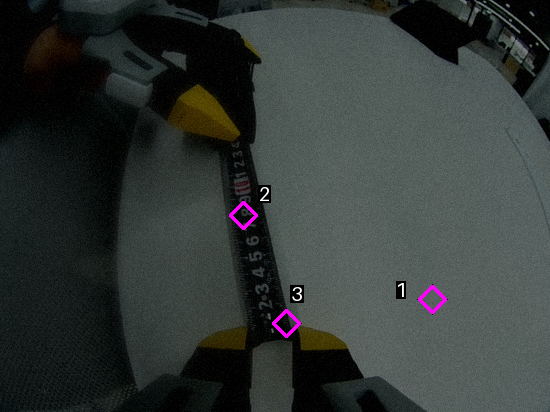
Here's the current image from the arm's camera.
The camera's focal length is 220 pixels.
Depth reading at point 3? 105 millimeters
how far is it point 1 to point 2 148 millimeters
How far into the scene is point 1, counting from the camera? 117 millimeters
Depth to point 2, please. 134 millimeters
